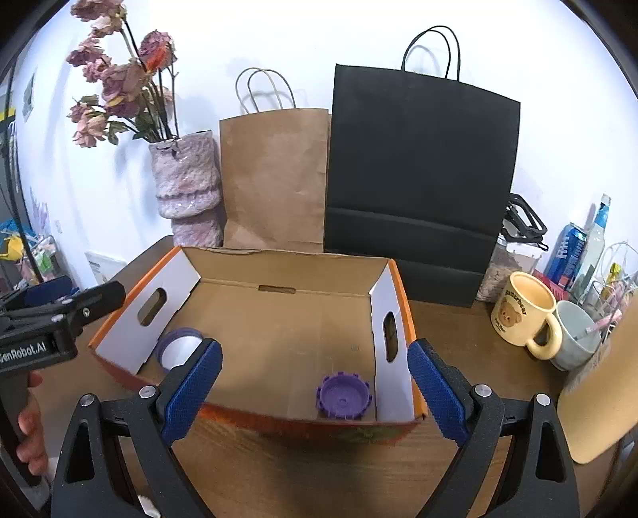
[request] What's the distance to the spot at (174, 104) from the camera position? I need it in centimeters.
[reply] About 36 cm.
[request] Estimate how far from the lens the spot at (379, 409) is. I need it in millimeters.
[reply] The spot at (379, 409) sits about 206 mm away.
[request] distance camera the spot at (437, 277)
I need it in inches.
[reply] Roughly 13 in.
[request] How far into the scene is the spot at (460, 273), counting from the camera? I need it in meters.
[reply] Estimated at 0.31 m.
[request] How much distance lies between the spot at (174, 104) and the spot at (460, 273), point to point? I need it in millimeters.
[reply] ~615 mm
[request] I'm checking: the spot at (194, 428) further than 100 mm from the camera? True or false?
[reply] true
